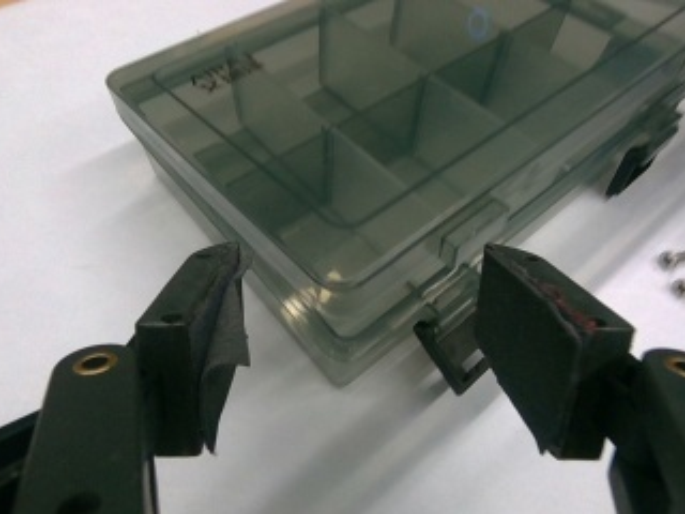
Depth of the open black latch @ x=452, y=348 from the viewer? The camera is 0.140 m from the open black latch @ x=452, y=348.
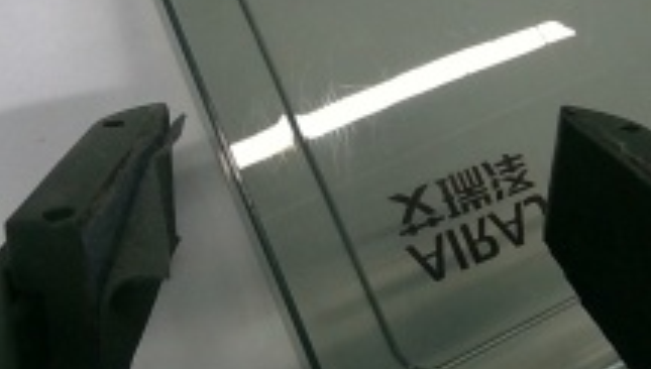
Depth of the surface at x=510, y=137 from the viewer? The camera is 0.131 m from the surface at x=510, y=137.
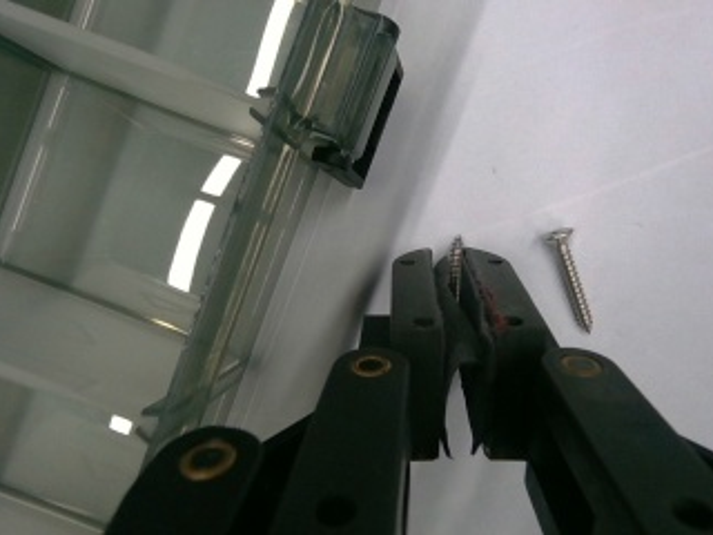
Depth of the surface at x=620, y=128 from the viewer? The camera is 0.105 m from the surface at x=620, y=128.
